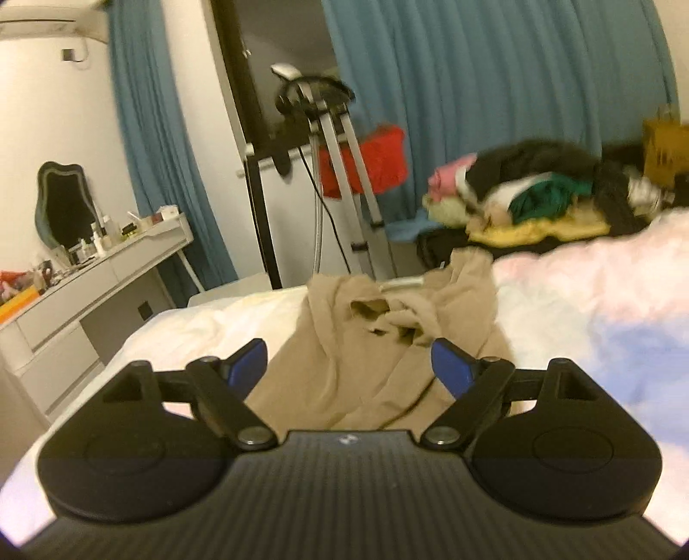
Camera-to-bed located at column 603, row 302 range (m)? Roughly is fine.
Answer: 0.26m
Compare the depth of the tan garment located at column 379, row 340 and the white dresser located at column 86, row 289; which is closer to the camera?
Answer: the tan garment
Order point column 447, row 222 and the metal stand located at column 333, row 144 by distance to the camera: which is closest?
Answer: the metal stand located at column 333, row 144
